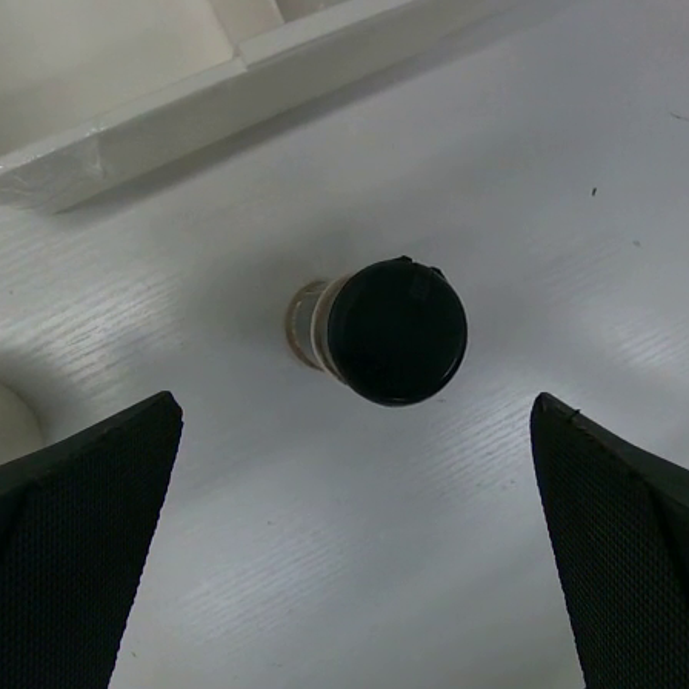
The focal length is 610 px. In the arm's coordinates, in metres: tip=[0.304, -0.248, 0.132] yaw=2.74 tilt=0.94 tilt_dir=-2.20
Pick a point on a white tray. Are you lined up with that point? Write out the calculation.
White tray: pixel (45, 82)
Going straight down, the gripper lands at: (280, 377)
Offset right in the picture ≈ -0.093 m
Offset up in the picture ≈ 0.115 m
Picture right, in the arm's axes = (cos(yaw), sin(yaw)) = (cos(2.74), sin(2.74)) = (-0.920, 0.391)
Picture up, in the arm's axes = (-sin(yaw), cos(yaw)) = (-0.391, -0.920)
Move = offset right × picture right + offset up × picture up = -0.093 × (-0.920, 0.391) + 0.115 × (-0.391, -0.920) = (0.041, -0.142) m
Target = tip + move = (0.304, -0.248) + (0.041, -0.142) = (0.345, -0.390) m
Distance to move = √(0.041² + (-0.142)²) = 0.148 m
Lined up (within 0.02 m)? 0.148 ≥ 0.02, so no
